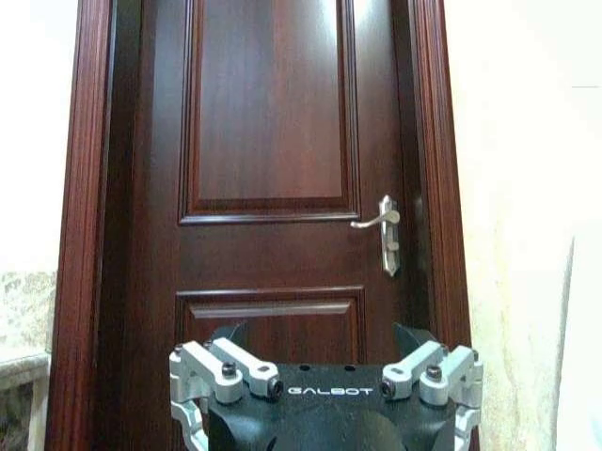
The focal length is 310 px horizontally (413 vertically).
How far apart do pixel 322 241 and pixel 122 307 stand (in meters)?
0.45

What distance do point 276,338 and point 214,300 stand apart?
153mm

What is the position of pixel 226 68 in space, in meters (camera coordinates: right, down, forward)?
(-0.199, -0.304, 0.769)

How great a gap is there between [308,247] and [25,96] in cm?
65.2

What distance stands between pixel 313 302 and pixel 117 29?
0.63 m

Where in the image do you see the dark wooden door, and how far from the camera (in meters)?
(273, 169), 0.733 meters

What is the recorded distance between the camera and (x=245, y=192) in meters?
0.72

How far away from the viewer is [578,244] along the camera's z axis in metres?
0.60

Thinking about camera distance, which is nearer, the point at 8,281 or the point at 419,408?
the point at 419,408

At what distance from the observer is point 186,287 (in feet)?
2.26

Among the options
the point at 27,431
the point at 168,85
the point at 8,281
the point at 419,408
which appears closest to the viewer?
the point at 419,408

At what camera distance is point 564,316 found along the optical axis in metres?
0.59

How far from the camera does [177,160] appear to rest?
0.73 metres

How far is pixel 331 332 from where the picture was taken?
69.2 cm

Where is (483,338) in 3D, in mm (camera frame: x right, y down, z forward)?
(349, 162, 592)

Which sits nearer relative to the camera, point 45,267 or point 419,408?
point 419,408

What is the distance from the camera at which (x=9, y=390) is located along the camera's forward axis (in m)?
0.51

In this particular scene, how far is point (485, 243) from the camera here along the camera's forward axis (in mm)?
607
